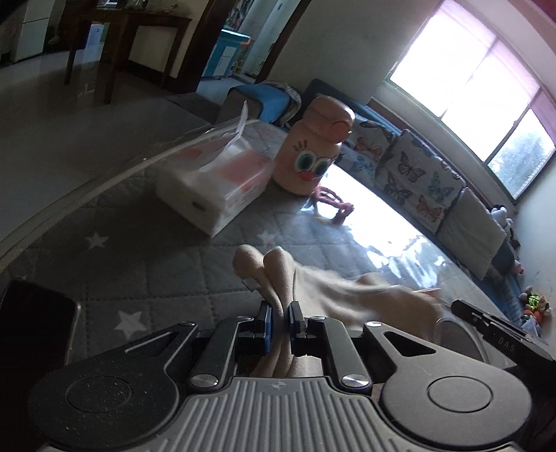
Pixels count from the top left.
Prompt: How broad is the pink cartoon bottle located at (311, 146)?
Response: 3.1 in

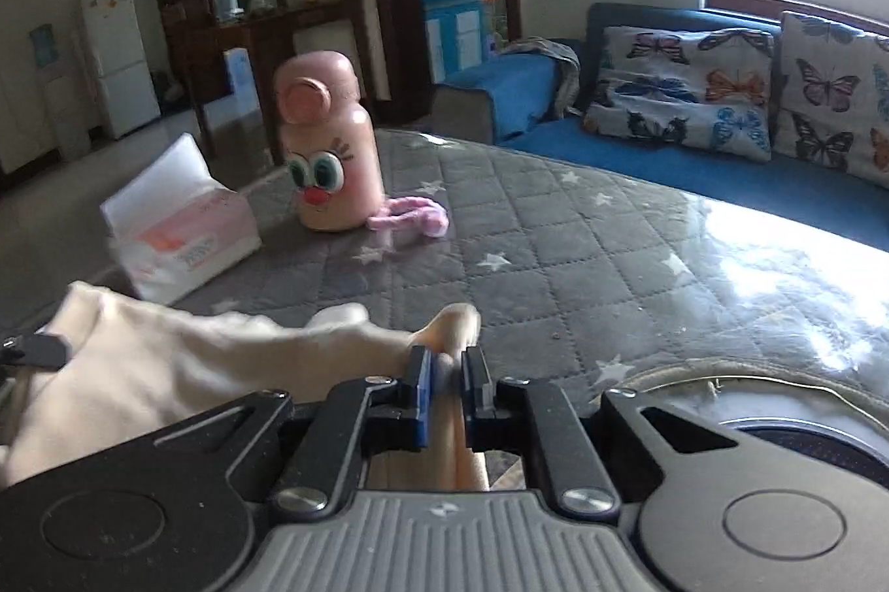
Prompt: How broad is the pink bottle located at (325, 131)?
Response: 3.1 in

